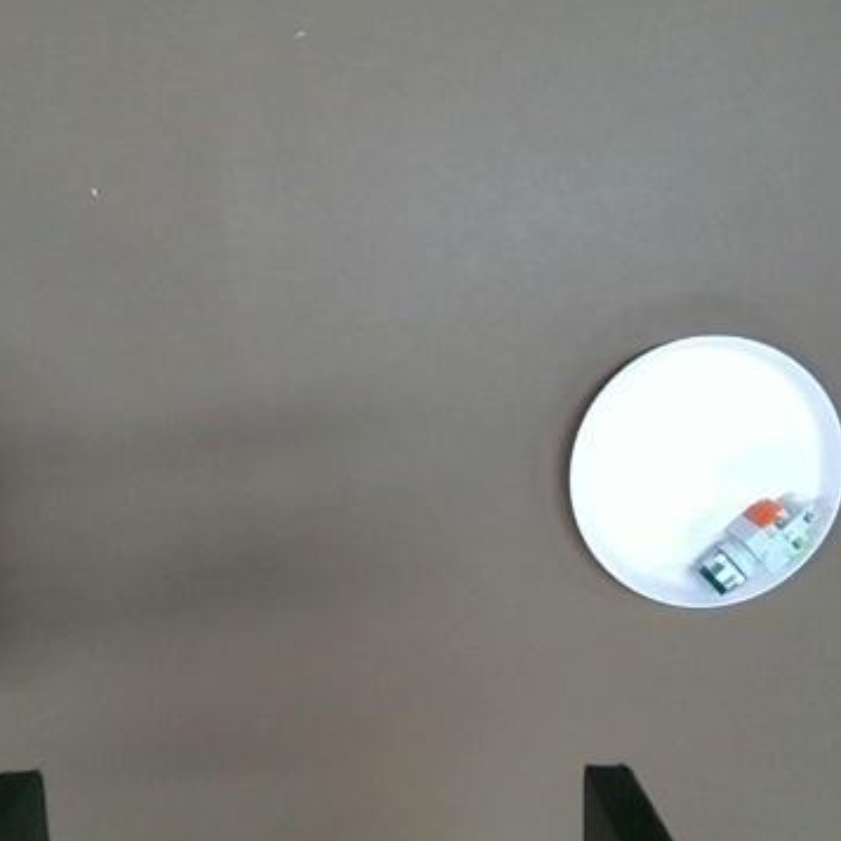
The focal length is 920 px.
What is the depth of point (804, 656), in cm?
64.7
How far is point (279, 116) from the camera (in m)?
0.587
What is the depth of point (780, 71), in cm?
58.1
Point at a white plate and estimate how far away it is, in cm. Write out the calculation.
Location: (712, 425)
Endpoints: (709, 338), (709, 606)
Apparent size = 606 - 338 = 268 px
Actual size ≈ 18.2 cm
Depth = focal length · actual size / apparent size = 920 · 18.2 / 268 = 62.5 cm
